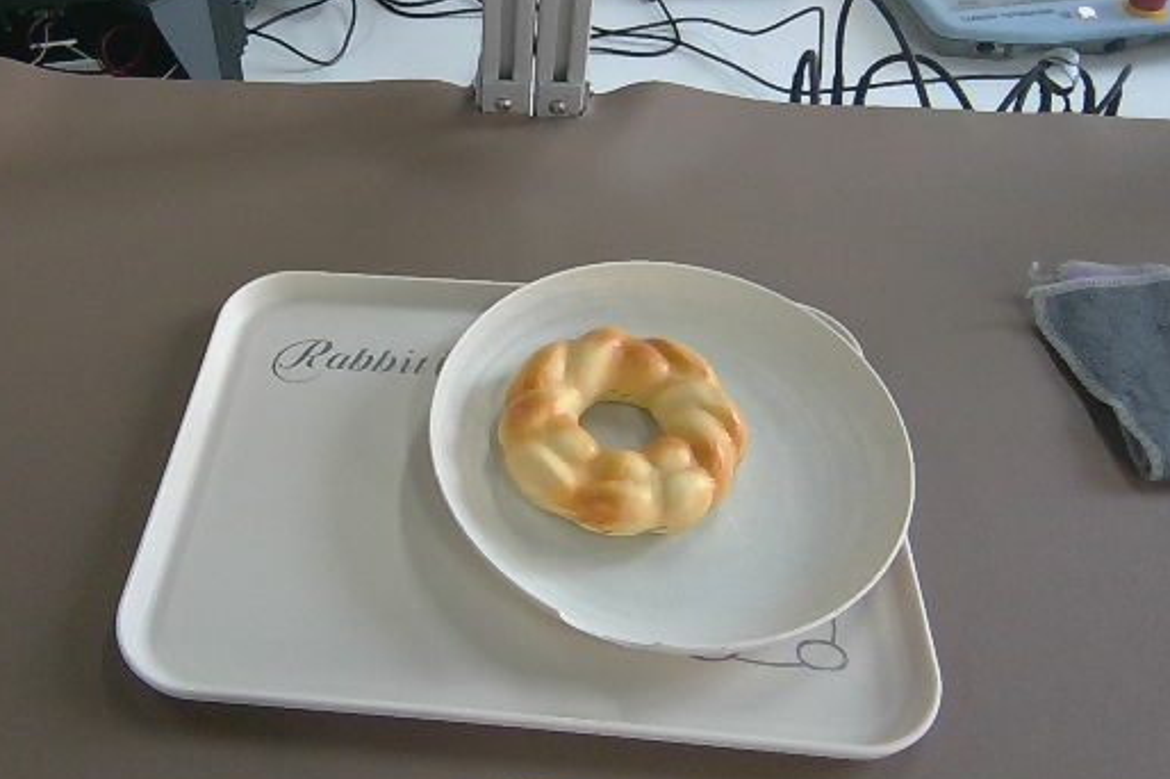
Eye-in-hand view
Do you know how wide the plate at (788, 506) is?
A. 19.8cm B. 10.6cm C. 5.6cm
A
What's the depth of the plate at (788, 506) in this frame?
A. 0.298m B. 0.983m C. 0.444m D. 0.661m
C
